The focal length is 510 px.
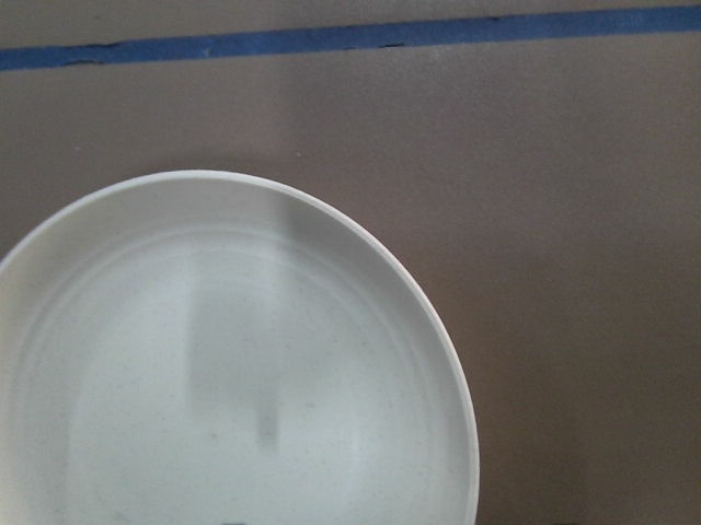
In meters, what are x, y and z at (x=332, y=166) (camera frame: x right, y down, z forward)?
(-0.008, -0.038, 0.204)

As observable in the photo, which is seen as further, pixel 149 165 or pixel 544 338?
pixel 149 165

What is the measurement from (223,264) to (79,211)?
55mm

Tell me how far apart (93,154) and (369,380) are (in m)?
0.151

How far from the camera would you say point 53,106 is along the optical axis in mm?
220

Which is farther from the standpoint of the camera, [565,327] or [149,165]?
[149,165]

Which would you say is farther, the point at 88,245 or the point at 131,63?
the point at 131,63

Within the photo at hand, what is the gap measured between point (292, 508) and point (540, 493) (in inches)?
3.71

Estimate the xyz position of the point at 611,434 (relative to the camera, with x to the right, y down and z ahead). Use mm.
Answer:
(97, 65, 189)

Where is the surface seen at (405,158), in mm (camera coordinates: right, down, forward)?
(21, -41, 201)

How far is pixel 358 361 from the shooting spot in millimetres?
192

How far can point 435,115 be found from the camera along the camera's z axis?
0.656 ft

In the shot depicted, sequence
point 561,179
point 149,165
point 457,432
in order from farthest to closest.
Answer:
point 149,165
point 561,179
point 457,432

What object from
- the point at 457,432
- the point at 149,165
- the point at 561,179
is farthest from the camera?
the point at 149,165

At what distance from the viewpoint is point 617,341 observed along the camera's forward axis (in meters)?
0.190

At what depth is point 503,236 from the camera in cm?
19.6

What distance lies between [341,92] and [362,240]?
0.067m

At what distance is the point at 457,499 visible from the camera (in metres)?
0.172

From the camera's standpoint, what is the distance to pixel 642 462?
0.615ft

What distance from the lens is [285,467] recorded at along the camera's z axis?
19.6 centimetres

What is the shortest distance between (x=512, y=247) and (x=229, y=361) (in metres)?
0.119

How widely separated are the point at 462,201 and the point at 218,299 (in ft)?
0.339

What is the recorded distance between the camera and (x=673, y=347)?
18.7 centimetres
